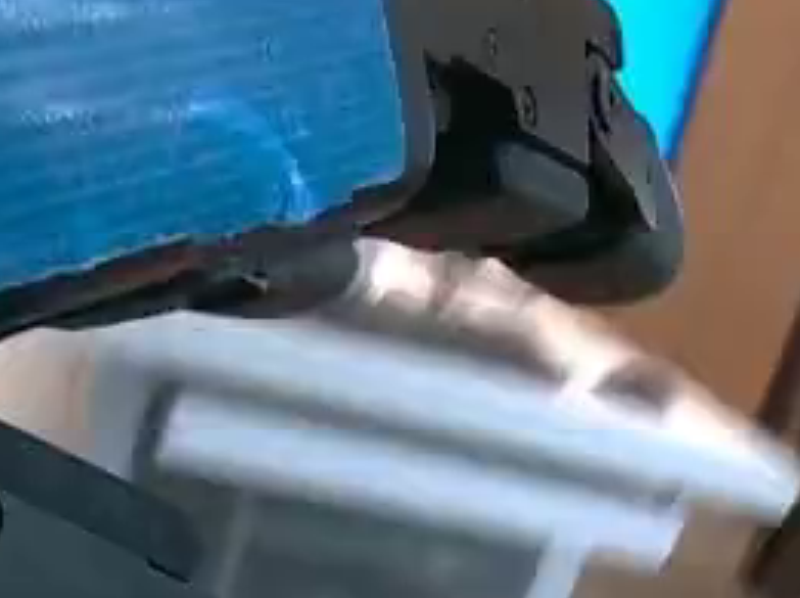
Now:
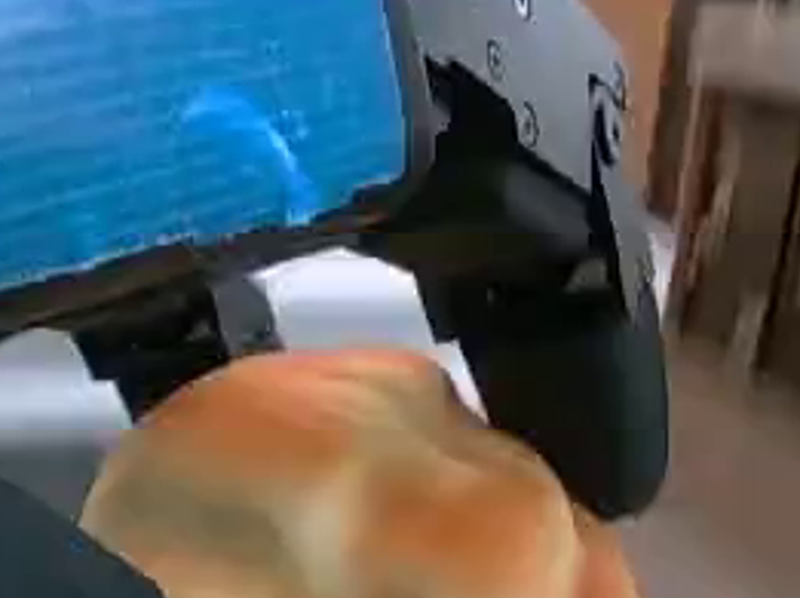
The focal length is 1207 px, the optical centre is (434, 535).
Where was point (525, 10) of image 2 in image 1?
moved
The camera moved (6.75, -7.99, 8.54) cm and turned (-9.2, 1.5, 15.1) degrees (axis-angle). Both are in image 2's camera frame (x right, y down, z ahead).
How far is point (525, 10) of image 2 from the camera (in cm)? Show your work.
In image 1: it moved, so can't triangulate
Depth ≈ 12.1 cm
